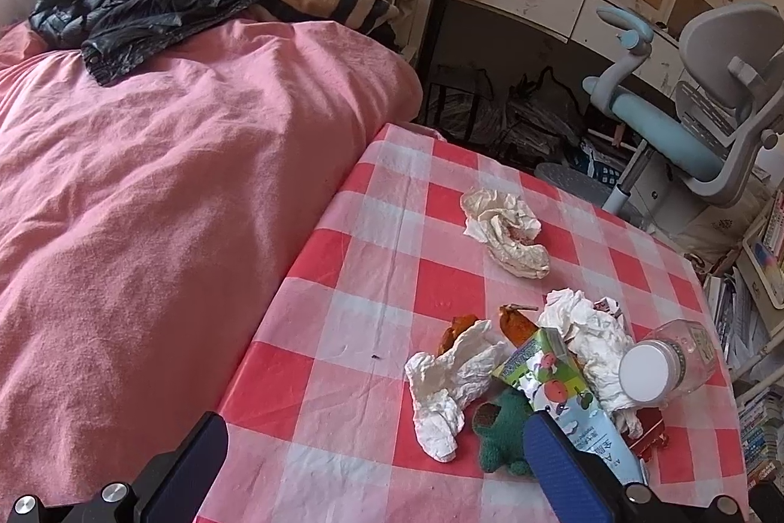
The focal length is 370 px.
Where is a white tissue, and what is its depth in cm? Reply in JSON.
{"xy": [443, 386], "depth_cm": 21.5}
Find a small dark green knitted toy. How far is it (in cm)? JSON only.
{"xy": [497, 423], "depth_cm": 19.3}
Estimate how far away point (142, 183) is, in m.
0.204
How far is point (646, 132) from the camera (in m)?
0.533
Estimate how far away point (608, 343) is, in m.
0.216
